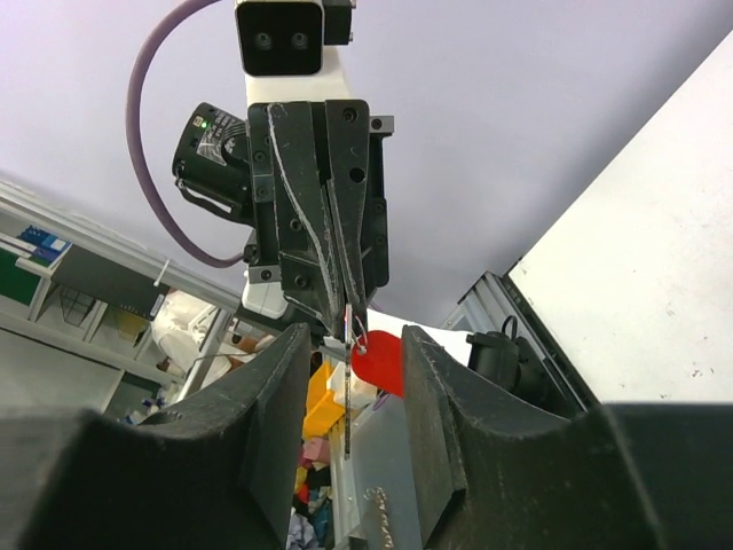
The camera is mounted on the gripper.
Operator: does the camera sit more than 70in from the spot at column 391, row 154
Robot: No.
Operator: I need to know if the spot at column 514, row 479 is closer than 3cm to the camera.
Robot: No.
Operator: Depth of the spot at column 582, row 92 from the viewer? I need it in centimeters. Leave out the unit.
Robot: 72.4
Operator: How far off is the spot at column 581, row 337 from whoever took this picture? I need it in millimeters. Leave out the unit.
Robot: 645
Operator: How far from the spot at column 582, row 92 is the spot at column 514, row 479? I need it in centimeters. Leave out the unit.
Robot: 81.5
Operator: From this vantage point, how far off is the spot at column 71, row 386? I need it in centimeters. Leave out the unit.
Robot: 272.0
